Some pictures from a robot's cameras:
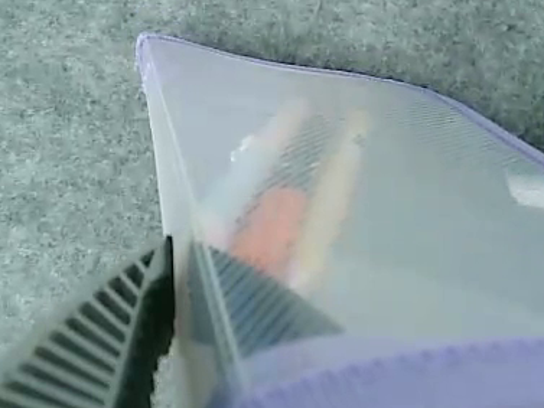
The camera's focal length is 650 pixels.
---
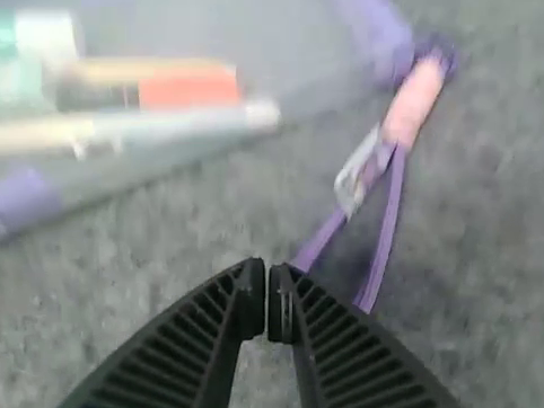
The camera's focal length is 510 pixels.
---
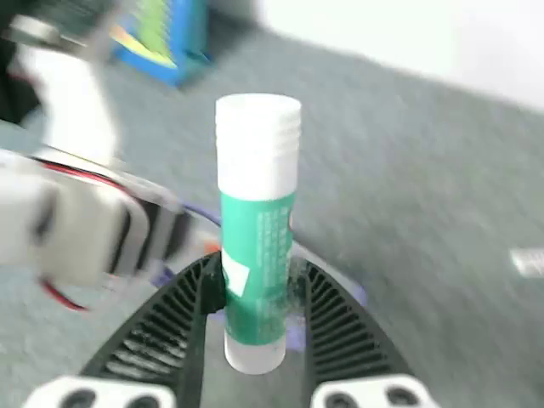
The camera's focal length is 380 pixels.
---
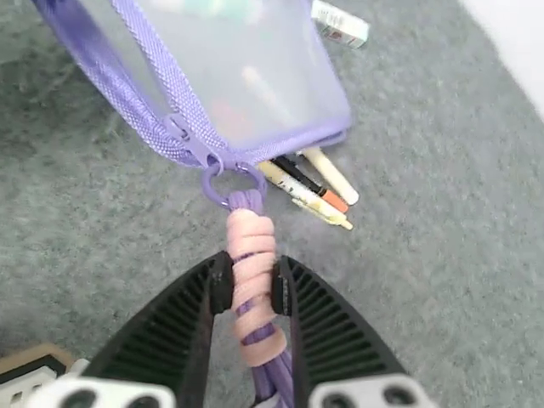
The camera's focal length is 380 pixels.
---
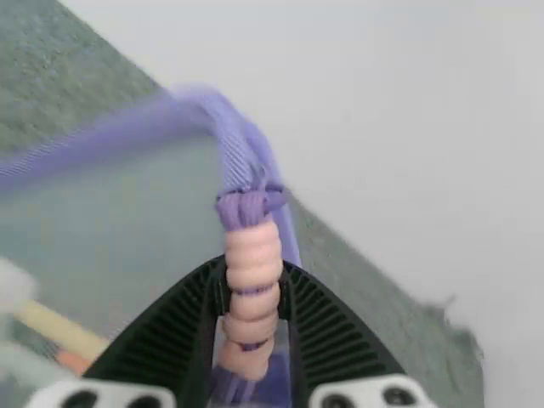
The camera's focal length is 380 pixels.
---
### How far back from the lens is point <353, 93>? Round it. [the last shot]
43 cm

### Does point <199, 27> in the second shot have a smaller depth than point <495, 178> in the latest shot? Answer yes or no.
yes

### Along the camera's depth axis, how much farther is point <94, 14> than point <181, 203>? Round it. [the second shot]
3 cm

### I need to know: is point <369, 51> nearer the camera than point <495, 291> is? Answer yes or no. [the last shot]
yes

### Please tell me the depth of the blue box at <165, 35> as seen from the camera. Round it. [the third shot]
53 cm

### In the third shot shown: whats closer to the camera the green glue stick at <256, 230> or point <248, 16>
the green glue stick at <256, 230>

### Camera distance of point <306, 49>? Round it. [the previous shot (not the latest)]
33 cm

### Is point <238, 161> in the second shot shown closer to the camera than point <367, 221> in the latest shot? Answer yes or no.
yes

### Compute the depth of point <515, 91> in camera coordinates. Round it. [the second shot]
24 cm

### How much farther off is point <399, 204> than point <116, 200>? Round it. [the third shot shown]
24 cm

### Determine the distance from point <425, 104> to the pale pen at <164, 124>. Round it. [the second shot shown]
11 cm

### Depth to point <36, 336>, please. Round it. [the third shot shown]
40 cm

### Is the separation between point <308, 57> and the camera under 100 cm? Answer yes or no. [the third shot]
yes

